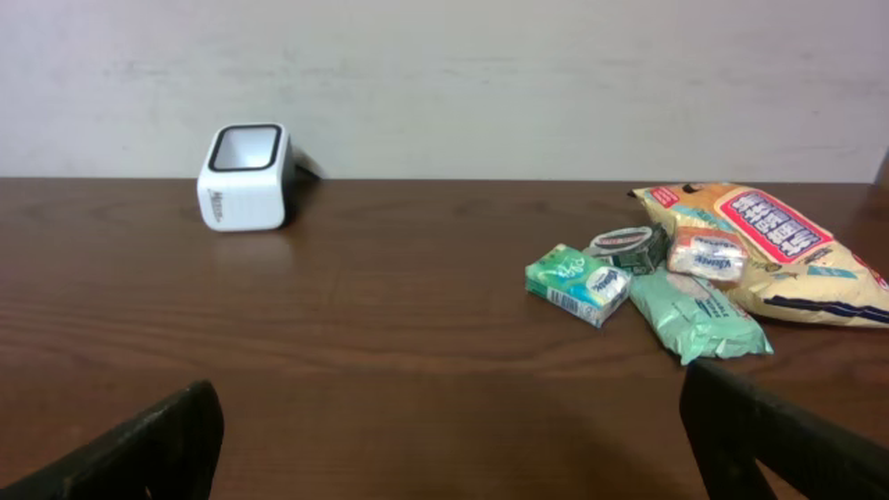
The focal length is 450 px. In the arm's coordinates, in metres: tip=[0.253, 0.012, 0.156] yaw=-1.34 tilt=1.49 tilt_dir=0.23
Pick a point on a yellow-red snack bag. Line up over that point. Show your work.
Yellow-red snack bag: pixel (778, 250)
Spot straight below the gripper: below the image
Offset right in the image ≈ 0.285 m
Offset up in the image ≈ 0.265 m
Image right, in the arm's axes = (cos(yaw), sin(yaw)) = (cos(-1.34), sin(-1.34)) = (0.229, -0.973)
Image up, in the arm's axes = (-sin(yaw), cos(yaw)) = (0.973, 0.229)
Move = offset right × image right + offset up × image up = 0.285 × (0.229, -0.973) + 0.265 × (0.973, 0.229) = (0.323, -0.217) m
Goal = tip + move = (0.253, 0.012) + (0.323, -0.217) = (0.576, -0.205) m
Distance to move = √(0.323² + (-0.217)²) = 0.389 m
Already lined up (within 0.02 m)? 0.389 ≥ 0.02, so no
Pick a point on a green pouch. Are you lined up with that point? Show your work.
Green pouch: pixel (698, 318)
Spot straight below the gripper: below the image
Offset right in the image ≈ 0.185 m
Offset up in the image ≈ 0.194 m
Image right, in the arm's axes = (cos(yaw), sin(yaw)) = (cos(-1.34), sin(-1.34)) = (0.229, -0.973)
Image up, in the arm's axes = (-sin(yaw), cos(yaw)) = (0.973, 0.229)
Move = offset right × image right + offset up × image up = 0.185 × (0.229, -0.973) + 0.194 × (0.973, 0.229) = (0.231, -0.136) m
Goal = tip + move = (0.253, 0.012) + (0.231, -0.136) = (0.484, -0.124) m
Distance to move = √(0.231² + (-0.136)²) = 0.268 m
Lined up (within 0.02 m)? 0.268 ≥ 0.02, so no
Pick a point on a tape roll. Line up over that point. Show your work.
Tape roll: pixel (628, 247)
Spot straight below the gripper: below the image
Offset right in the image ≈ 0.164 m
Offset up in the image ≈ 0.283 m
Image right, in the arm's axes = (cos(yaw), sin(yaw)) = (cos(-1.34), sin(-1.34)) = (0.229, -0.973)
Image up, in the arm's axes = (-sin(yaw), cos(yaw)) = (0.973, 0.229)
Move = offset right × image right + offset up × image up = 0.164 × (0.229, -0.973) + 0.283 × (0.973, 0.229) = (0.313, -0.095) m
Goal = tip + move = (0.253, 0.012) + (0.313, -0.095) = (0.566, -0.083) m
Distance to move = √(0.313² + (-0.095)²) = 0.327 m
Already lined up (within 0.02 m)? 0.327 ≥ 0.02, so no
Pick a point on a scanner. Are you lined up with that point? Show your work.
Scanner: pixel (246, 177)
Spot straight below the gripper: below the image
Offset right in the image ≈ -0.199 m
Offset up in the image ≈ 0.365 m
Image right, in the arm's axes = (cos(yaw), sin(yaw)) = (cos(-1.34), sin(-1.34)) = (0.229, -0.973)
Image up, in the arm's axes = (-sin(yaw), cos(yaw)) = (0.973, 0.229)
Move = offset right × image right + offset up × image up = -0.199 × (0.229, -0.973) + 0.365 × (0.973, 0.229) = (0.310, 0.277) m
Goal = tip + move = (0.253, 0.012) + (0.310, 0.277) = (0.563, 0.289) m
Distance to move = √(0.310² + 0.277²) = 0.416 m
Lined up (within 0.02 m)? 0.416 ≥ 0.02, so no
